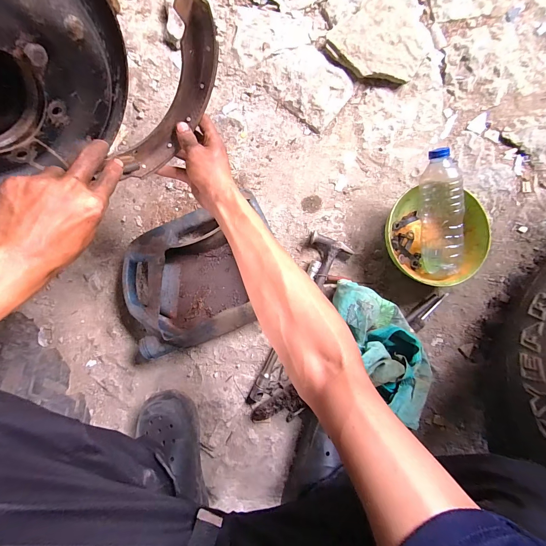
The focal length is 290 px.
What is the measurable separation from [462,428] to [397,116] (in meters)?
0.643

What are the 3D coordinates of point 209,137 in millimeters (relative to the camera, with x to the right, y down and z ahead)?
(-85, -182, 393)

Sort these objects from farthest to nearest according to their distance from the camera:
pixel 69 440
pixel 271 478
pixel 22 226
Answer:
pixel 271 478 > pixel 69 440 > pixel 22 226

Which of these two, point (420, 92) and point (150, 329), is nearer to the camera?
point (150, 329)

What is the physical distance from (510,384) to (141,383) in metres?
0.648

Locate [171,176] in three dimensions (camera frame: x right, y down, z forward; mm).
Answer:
(-147, -140, 424)

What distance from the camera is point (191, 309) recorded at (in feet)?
1.985

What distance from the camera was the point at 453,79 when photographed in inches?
24.06

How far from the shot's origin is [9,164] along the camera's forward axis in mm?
294

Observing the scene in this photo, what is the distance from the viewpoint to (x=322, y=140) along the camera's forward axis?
2.058ft

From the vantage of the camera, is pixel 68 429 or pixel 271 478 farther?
pixel 271 478

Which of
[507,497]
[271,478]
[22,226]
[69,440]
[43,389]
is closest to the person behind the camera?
[507,497]

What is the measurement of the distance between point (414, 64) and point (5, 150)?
69.7cm

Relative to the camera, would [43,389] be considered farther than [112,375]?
No

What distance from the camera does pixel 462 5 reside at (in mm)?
617

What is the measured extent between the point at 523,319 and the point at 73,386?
85.3 cm

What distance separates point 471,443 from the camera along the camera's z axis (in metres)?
0.565

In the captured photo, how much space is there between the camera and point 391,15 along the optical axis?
59.8 cm

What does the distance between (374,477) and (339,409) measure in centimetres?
5.3

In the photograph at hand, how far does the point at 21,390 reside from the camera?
1.497 ft

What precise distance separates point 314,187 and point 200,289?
0.325 m

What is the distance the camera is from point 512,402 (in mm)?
401

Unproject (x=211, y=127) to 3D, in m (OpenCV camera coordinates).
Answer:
(-0.083, -0.199, 0.400)
